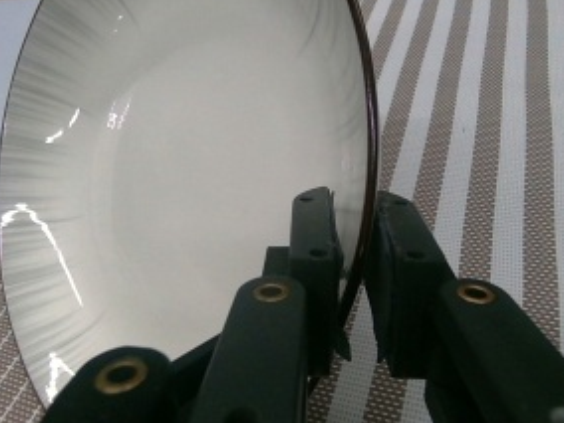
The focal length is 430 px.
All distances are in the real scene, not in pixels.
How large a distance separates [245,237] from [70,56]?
0.104 m

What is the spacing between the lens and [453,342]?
0.059m

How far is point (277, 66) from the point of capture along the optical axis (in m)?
0.131

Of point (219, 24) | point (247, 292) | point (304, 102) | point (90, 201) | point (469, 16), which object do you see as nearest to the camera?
point (247, 292)

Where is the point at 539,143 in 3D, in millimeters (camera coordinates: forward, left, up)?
(186, -116, 30)

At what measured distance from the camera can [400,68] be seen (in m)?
0.249

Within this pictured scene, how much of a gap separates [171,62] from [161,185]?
4.7 centimetres

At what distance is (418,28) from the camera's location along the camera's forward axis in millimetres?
273

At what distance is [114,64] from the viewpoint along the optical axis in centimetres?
17.8

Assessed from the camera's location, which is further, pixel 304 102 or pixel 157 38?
pixel 157 38

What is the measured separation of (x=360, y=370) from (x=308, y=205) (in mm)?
74

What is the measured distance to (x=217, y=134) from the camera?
6.22 inches

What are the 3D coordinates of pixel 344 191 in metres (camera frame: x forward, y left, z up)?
(0.103, -0.015, 0.005)

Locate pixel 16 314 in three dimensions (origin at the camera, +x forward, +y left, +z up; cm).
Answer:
(17.1, 10.1, -4.0)

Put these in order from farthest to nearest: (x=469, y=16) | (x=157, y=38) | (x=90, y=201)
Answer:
(x=469, y=16) > (x=90, y=201) > (x=157, y=38)

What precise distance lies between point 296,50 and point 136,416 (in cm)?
10.1

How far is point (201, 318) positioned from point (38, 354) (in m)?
0.061

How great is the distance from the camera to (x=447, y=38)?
0.845 feet

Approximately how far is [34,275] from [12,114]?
0.066 metres

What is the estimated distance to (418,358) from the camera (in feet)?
0.246

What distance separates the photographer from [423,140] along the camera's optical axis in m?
0.206

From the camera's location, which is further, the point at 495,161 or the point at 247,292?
the point at 495,161
